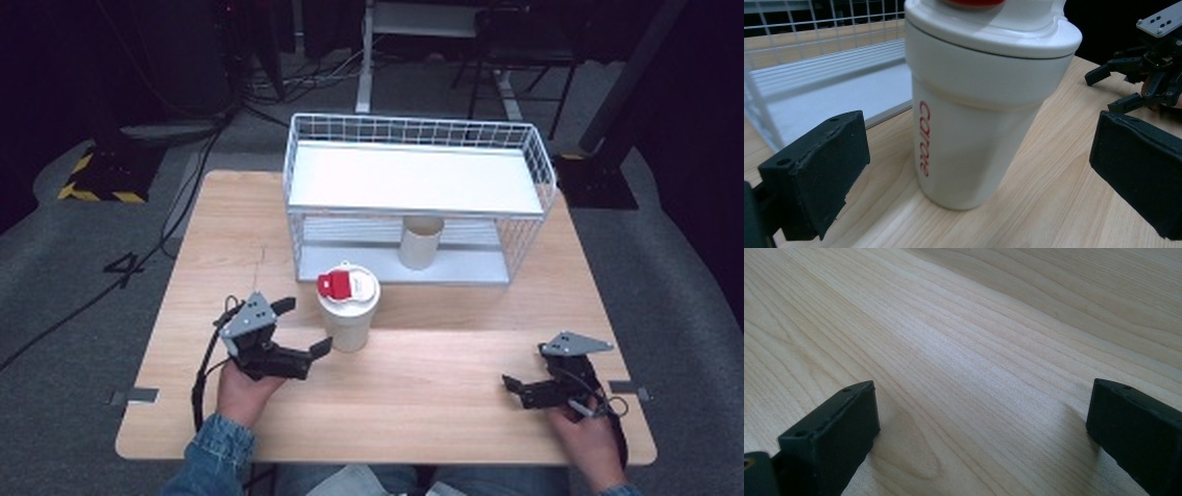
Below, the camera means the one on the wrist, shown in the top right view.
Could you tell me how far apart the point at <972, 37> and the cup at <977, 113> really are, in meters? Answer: 0.038 m.
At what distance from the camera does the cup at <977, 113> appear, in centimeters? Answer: 11.5 cm.
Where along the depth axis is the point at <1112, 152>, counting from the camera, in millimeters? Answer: 75 mm.
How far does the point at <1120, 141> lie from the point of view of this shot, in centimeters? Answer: 7.2 cm.
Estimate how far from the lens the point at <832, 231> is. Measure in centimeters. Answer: 15.4 cm.
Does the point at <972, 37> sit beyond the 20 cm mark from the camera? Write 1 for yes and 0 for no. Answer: 0
